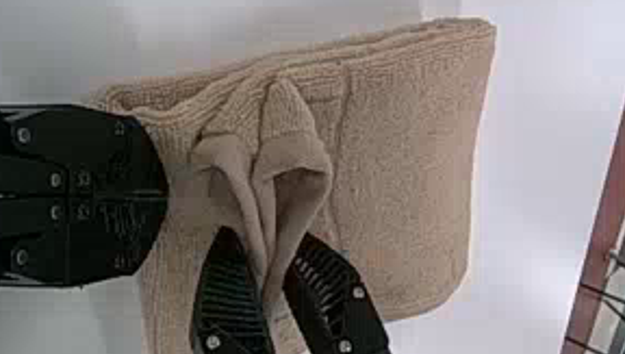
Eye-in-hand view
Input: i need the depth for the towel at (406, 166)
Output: 25.7 cm
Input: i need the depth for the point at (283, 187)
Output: 20.8 cm
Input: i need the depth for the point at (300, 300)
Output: 21.5 cm
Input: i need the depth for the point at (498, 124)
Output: 35.2 cm
